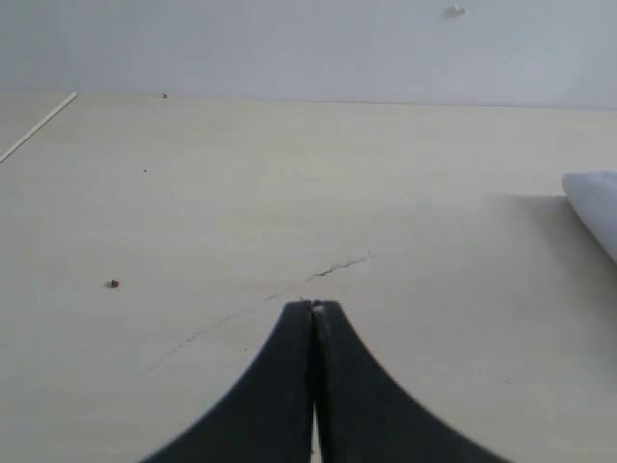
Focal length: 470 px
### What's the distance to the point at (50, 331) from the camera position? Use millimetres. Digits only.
337

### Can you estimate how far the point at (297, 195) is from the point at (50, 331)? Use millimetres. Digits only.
242

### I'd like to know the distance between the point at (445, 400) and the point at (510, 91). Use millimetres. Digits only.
481

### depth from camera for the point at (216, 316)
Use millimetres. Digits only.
348

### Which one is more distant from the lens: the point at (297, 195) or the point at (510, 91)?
point at (510, 91)

